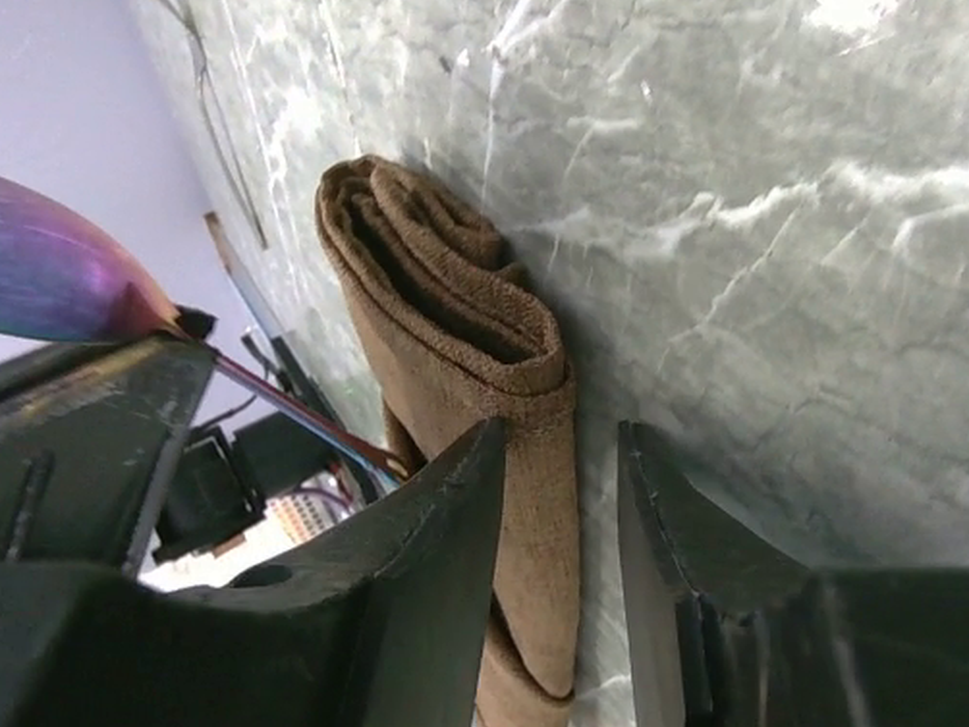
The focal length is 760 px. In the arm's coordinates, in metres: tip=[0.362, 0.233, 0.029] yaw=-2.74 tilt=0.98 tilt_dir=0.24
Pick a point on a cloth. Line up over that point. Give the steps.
Cloth: pixel (464, 348)
Going straight down, the gripper lands at: (613, 410)
Gap right in the picture ≈ -0.024 m
Gap up in the picture ≈ 0.009 m
Picture right, in the arm's axes = (cos(yaw), sin(yaw)) = (cos(-2.74), sin(-2.74)) = (-0.920, -0.391)
Picture up, in the arm's axes = (-sin(yaw), cos(yaw)) = (0.391, -0.920)
Move = gap right × picture right + gap up × picture up = -0.024 × (-0.920, -0.391) + 0.009 × (0.391, -0.920) = (0.026, 0.001) m
New position = tip + move = (0.362, 0.233) + (0.026, 0.001) = (0.388, 0.234) m
Distance to move = √(0.026² + 0.001²) = 0.026 m
Already lined up (within 0.02 m)? 0.026 ≥ 0.02, so no
